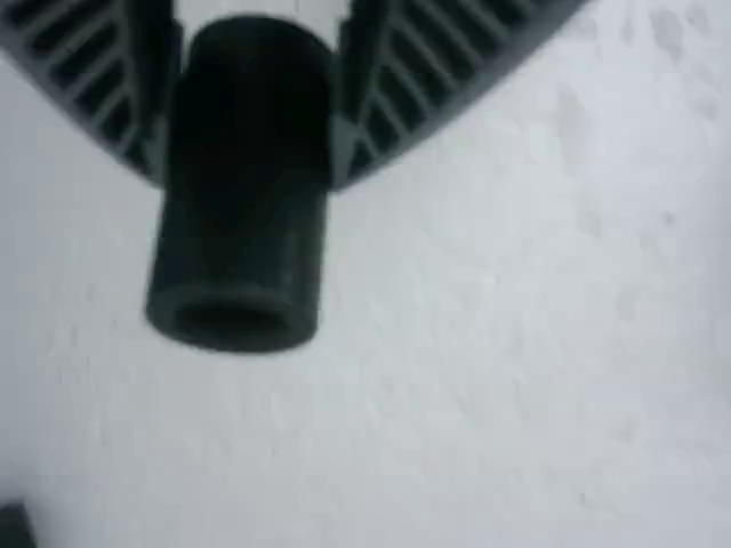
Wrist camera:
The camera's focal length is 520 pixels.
Relative to the camera, is pixel (233,364) farther off than pixel (252,148)? yes
Relative to the camera, is pixel (320,22) farther off than pixel (252,115)? yes
What's the spatial distance between pixel (252,148) and pixel (252,115), in cm? about 0.6 cm
Estimate depth: pixel (238,178). (Unit: cm) about 8.1 cm
Camera-to-pixel (257,175) range, in cm? about 8.2 cm
Report the depth value at pixel (254,136). (Unit: cm) about 8.3 cm
Pixel (233,364) from pixel (320,22), distance, in cm? about 22.1 cm
